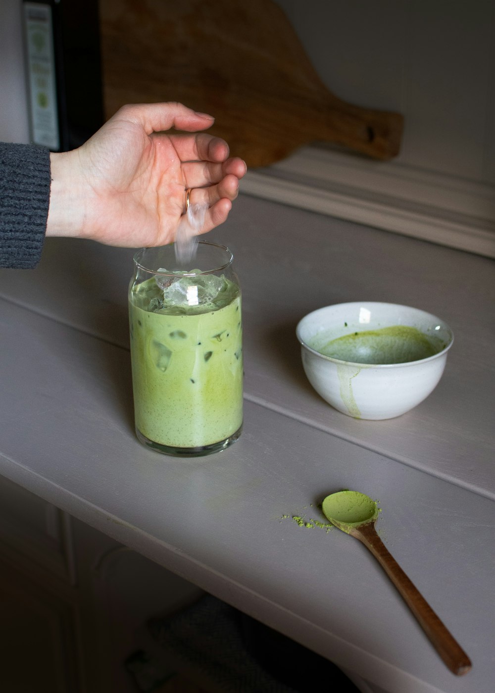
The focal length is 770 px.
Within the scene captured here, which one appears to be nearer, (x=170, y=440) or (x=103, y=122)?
(x=170, y=440)

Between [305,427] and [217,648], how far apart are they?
56 centimetres

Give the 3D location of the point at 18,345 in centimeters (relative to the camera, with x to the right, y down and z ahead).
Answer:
(-27, 0, 92)

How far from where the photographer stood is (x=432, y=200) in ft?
4.66

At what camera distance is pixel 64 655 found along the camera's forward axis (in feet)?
4.05

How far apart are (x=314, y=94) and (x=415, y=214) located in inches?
13.4

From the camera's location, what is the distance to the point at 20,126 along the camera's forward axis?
1688mm

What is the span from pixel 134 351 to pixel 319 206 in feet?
2.76

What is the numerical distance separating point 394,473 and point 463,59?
899mm

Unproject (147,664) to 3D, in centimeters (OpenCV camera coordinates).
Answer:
(-16, 50, 121)

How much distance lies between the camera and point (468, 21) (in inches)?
50.4

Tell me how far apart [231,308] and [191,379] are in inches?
2.8

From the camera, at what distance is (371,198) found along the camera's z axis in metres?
1.47

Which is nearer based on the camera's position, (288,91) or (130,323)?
(130,323)

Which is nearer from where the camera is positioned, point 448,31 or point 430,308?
point 430,308

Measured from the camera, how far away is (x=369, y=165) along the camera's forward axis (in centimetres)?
151

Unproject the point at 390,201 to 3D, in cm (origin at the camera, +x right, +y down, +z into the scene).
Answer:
(27, -27, 145)

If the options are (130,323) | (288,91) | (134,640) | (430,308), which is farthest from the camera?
(288,91)

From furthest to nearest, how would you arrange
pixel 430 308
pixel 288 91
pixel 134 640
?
1. pixel 288 91
2. pixel 134 640
3. pixel 430 308

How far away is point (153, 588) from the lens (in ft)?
3.91

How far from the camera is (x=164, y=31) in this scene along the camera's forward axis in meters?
1.59

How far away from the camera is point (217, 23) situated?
1544 millimetres

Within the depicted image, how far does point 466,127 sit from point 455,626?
41.1 inches
